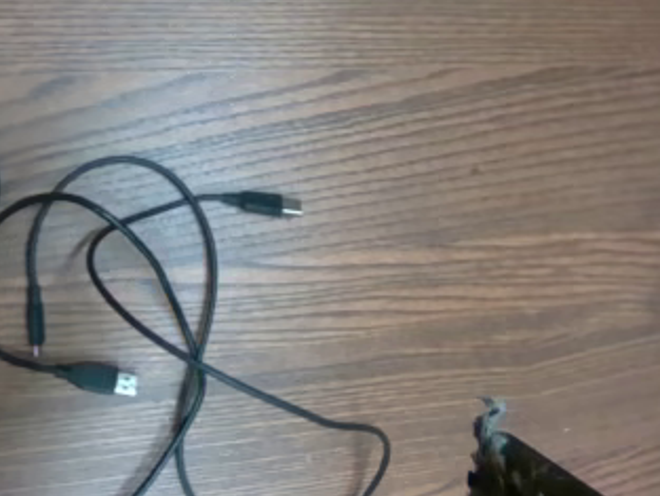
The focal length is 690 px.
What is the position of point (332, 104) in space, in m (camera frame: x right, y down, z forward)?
(0.000, -0.095, 0.453)

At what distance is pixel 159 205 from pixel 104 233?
38 millimetres

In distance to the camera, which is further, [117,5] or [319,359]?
[319,359]

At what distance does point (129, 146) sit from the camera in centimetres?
40.6

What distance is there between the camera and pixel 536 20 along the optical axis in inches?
19.98

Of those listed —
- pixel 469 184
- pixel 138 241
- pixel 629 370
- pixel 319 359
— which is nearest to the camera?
pixel 138 241

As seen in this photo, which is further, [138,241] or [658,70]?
[658,70]

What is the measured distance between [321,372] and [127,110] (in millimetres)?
209

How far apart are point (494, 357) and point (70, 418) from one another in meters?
0.290

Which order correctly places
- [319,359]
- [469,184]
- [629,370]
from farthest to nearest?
[629,370] → [469,184] → [319,359]

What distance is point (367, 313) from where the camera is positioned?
18.40 inches

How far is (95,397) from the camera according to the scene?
1.324ft

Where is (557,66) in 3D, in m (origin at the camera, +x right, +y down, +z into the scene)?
(0.163, -0.132, 0.515)

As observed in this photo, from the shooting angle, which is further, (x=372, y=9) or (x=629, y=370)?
(x=629, y=370)

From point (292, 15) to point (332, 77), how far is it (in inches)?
1.87

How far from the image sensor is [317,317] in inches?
17.88

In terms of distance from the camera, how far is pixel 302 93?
445mm

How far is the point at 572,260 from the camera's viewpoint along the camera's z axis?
525 mm

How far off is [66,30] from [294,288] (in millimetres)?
213

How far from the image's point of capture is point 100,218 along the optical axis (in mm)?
400

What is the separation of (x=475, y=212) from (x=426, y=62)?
0.109 m

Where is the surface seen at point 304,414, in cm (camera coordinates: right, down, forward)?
(-1.8, 10.8, 45.2)

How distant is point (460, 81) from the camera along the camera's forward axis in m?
0.487
